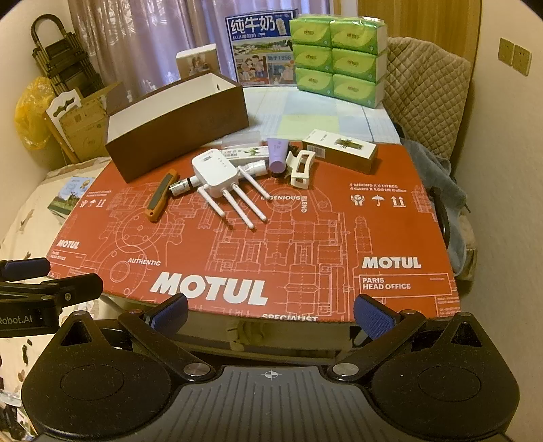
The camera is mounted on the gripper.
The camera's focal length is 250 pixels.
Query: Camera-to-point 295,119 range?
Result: ~605 millimetres.
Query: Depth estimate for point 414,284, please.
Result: ~301 millimetres.
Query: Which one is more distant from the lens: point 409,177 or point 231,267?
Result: Point 409,177.
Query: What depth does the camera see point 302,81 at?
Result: ~685 millimetres.
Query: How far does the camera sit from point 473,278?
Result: ~757 millimetres.
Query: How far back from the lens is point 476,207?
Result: ~760 millimetres.
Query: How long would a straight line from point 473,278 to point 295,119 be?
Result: ~888 millimetres.
